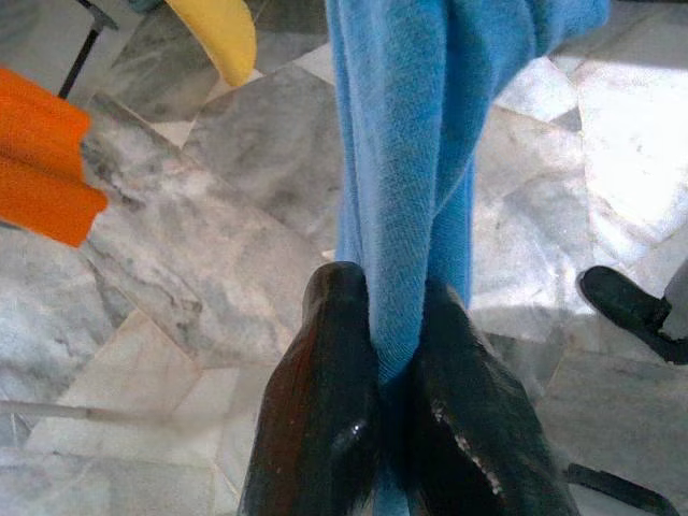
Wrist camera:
Question: how far away is the blue cloth at (x=410, y=183) from the point at (x=272, y=144)
Answer: roughly 0.852 m

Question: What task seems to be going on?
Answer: Picking up or holding a blue cloth.

Question: Judging by depth only, is the point at (x=406, y=187) nearer to the viewer than the point at (x=25, y=280)?
Answer: yes

Question: Which has the larger distance to the camera, the point at (x=604, y=285) or the blue cloth at (x=410, y=183)?
Answer: the point at (x=604, y=285)

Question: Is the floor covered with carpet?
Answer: No, the floor is made of hard, marble-like stone pieces.

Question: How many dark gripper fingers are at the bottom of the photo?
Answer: There are two dark gripper fingers.

